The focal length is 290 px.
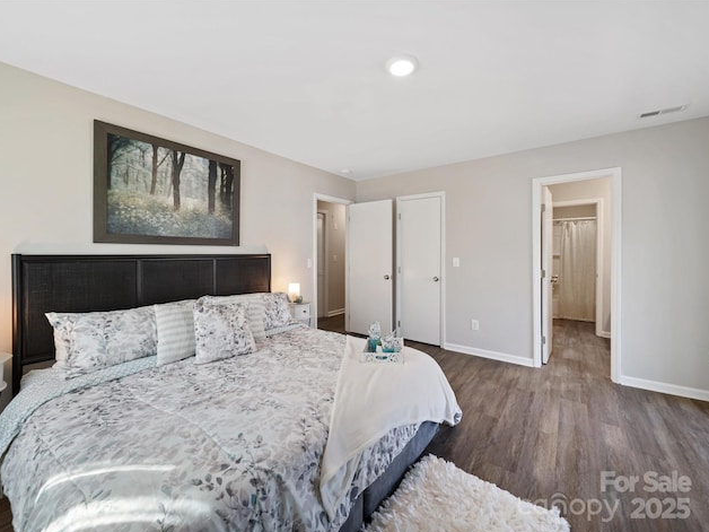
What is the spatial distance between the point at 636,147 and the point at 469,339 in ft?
8.47

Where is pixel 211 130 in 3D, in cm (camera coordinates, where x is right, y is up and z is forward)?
(-136, 129, 281)

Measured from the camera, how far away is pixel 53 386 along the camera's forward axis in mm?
1563

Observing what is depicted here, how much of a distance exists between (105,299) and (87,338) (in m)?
0.50

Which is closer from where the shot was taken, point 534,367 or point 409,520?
point 409,520

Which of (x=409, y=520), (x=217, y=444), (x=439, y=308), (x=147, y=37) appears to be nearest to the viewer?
(x=217, y=444)

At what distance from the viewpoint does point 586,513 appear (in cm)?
146

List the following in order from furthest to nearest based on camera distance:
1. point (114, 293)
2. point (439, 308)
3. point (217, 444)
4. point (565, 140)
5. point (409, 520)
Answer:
1. point (439, 308)
2. point (565, 140)
3. point (114, 293)
4. point (409, 520)
5. point (217, 444)

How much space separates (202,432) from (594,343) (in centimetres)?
500

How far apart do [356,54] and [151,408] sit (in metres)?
2.18

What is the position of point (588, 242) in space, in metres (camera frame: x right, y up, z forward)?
(4.33, 0.43, 5.43)

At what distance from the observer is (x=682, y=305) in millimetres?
2618

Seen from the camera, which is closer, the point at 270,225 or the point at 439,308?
the point at 270,225

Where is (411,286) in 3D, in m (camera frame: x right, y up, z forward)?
(0.82, -0.30, 4.26)

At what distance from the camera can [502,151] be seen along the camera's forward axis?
341 cm

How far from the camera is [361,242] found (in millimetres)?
4551

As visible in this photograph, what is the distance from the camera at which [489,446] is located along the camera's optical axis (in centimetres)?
195

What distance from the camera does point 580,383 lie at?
2876 millimetres

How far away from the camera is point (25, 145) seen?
1.90 m

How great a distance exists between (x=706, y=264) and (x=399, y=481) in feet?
10.3

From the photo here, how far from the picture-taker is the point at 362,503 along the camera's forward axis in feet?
4.55

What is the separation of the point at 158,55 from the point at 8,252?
5.02ft
